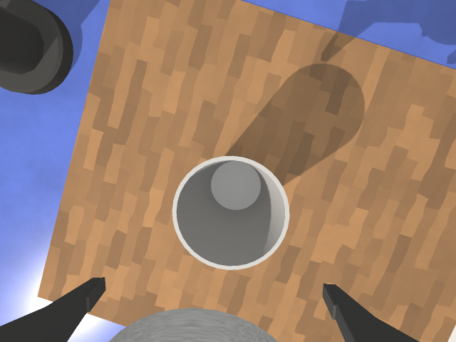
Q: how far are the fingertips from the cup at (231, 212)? roughly 179 millimeters
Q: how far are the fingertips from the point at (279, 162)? roughly 201 millimeters
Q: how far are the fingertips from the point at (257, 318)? roughly 237 millimeters
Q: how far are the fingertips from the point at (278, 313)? roughly 238 millimeters
